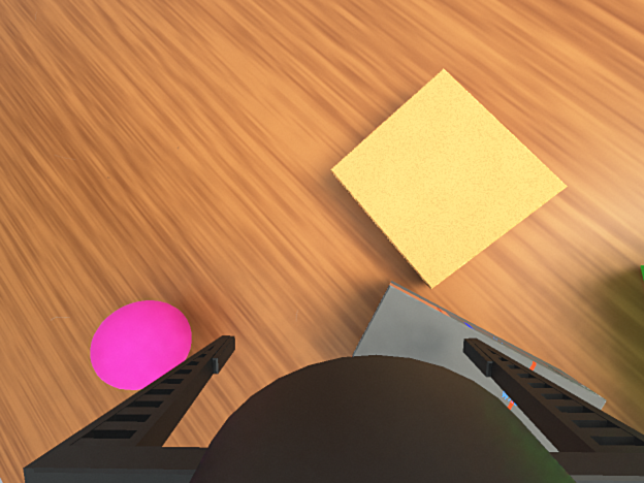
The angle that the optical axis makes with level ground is 74 deg.
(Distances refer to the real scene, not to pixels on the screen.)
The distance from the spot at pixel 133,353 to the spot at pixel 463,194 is 209 millimetres.
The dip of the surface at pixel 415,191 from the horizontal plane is 0 deg.
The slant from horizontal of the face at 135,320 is 51 deg.
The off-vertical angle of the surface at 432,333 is 90 deg.
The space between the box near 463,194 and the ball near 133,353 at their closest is 140 millimetres.
